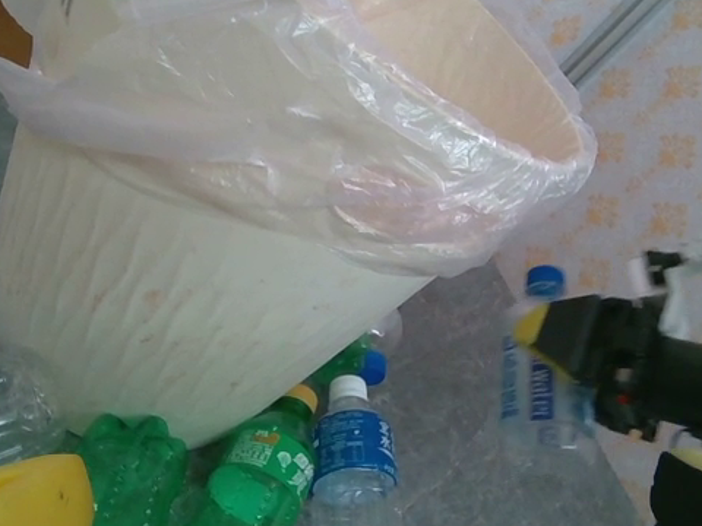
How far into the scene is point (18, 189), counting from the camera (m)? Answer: 0.284
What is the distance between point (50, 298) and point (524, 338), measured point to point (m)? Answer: 0.299
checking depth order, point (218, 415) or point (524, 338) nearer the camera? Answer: point (218, 415)
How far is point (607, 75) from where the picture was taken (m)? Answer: 0.844
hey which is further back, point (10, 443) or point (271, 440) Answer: point (271, 440)
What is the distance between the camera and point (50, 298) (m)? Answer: 0.284
